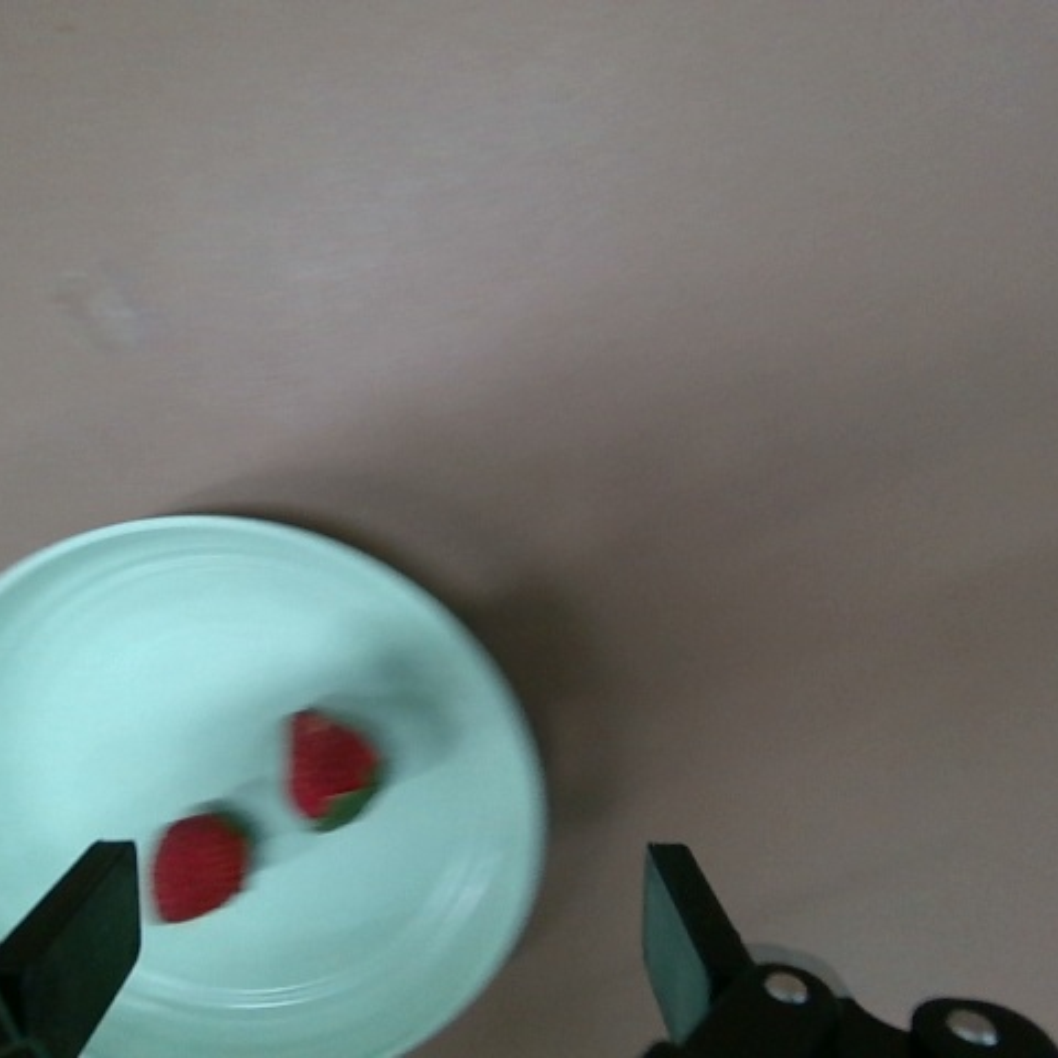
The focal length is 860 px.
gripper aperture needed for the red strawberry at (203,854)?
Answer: 2.8 cm
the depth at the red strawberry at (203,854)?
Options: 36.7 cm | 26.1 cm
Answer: 26.1 cm
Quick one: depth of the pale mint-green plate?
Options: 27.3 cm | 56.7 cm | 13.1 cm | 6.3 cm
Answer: 27.3 cm
